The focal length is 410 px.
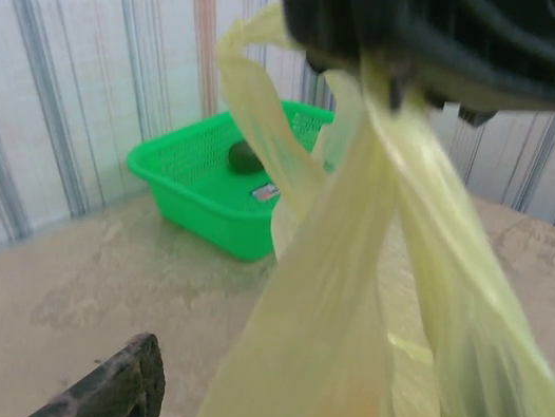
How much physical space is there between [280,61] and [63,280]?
581 mm

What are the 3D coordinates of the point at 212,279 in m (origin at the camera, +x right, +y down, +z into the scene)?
(-0.080, 0.088, 0.514)

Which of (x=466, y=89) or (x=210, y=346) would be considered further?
(x=210, y=346)

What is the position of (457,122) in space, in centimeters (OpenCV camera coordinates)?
(34.1, -16.2, 76.4)

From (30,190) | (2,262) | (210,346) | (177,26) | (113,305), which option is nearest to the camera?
(210,346)

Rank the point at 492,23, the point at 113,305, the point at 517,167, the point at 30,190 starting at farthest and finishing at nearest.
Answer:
the point at 517,167
the point at 30,190
the point at 113,305
the point at 492,23

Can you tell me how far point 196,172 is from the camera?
0.69 m

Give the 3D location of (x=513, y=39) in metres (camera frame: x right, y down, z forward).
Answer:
(0.039, -0.028, 0.066)

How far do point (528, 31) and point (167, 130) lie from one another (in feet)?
2.27

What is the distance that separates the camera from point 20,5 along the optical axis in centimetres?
49.2

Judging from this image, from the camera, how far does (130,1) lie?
1.906 ft

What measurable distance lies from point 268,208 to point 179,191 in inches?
7.02

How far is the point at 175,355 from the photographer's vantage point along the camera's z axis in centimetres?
41.9

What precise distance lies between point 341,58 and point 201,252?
1.684ft

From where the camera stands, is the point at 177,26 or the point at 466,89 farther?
the point at 177,26

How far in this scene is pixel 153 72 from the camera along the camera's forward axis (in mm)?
649

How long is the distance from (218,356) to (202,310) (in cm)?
6.6

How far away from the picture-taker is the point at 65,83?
0.56 m

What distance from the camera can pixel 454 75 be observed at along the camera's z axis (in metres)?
0.06

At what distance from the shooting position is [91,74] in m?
0.58

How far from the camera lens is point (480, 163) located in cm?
75.9

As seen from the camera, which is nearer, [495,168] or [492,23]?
[492,23]
